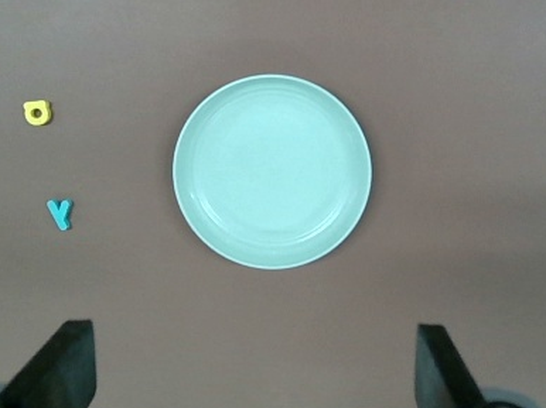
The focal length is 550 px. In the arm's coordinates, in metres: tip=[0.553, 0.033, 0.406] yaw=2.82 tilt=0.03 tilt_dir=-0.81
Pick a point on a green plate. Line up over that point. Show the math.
Green plate: at (272, 171)
Spot straight below the gripper: (293, 156)
Gap right in the image ≈ -0.023 m
Gap up in the image ≈ -0.016 m
Image right, in the arm's axes = (cos(yaw), sin(yaw)) = (cos(2.82), sin(2.82)) = (-0.949, 0.316)
Image up, in the arm's axes = (-sin(yaw), cos(yaw)) = (-0.316, -0.949)
Move = gap right × image right + gap up × image up = -0.023 × (-0.949, 0.316) + (-0.016) × (-0.316, -0.949) = (0.027, 0.008) m
Goal = tip + move = (0.553, 0.033) + (0.027, 0.008) = (0.580, 0.041) m
Distance to move = √(0.027² + 0.008²) = 0.028 m
Lined up to begin with (within 0.02 m)? 0.028 ≥ 0.02, so no
